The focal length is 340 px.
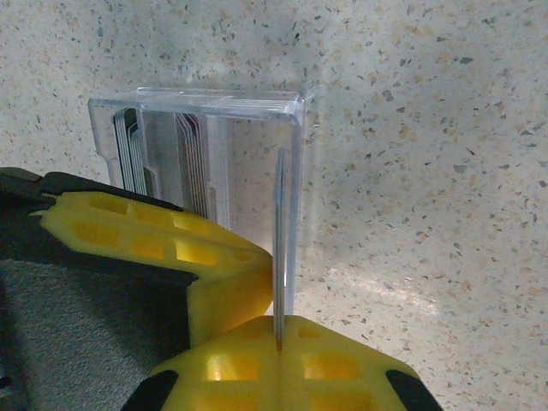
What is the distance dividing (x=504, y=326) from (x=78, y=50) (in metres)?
0.26

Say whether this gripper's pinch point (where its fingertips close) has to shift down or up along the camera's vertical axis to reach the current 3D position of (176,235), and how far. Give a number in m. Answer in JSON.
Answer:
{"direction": "up", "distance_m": 0.028}

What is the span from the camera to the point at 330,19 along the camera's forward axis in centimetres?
13.1

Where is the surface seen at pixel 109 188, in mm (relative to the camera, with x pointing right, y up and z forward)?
(-52, 6, 104)

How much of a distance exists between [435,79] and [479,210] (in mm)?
54

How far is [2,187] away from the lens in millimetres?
77

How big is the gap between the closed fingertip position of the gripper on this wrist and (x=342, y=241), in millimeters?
78

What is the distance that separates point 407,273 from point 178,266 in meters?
0.12

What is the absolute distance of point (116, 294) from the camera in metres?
0.07

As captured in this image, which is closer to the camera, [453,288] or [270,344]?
[270,344]

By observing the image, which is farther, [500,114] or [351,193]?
[351,193]

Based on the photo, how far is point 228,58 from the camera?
0.15 metres

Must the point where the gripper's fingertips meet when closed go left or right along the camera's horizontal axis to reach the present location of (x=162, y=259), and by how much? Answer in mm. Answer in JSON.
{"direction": "left", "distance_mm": 27}

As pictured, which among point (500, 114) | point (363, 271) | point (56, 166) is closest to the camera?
point (500, 114)

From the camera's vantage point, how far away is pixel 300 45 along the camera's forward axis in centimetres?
13.9

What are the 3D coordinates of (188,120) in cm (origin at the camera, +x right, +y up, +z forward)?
(-3.9, 4.0, 15.3)

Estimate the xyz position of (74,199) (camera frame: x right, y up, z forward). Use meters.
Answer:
(-0.053, 0.002, 0.087)

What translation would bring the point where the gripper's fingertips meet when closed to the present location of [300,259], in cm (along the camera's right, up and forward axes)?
(1.2, 0.8, 8.2)

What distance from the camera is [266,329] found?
0.08 meters

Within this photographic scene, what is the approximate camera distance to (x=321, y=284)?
0.574 feet

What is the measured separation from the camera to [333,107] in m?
0.14

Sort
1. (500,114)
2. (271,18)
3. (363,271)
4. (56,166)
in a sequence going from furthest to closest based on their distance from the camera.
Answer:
(56,166)
(363,271)
(271,18)
(500,114)

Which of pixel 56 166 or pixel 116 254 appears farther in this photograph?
pixel 56 166

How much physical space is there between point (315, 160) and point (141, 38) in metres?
0.11

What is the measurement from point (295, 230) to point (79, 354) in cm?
10.7

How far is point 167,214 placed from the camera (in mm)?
104

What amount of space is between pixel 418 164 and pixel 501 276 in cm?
5.8
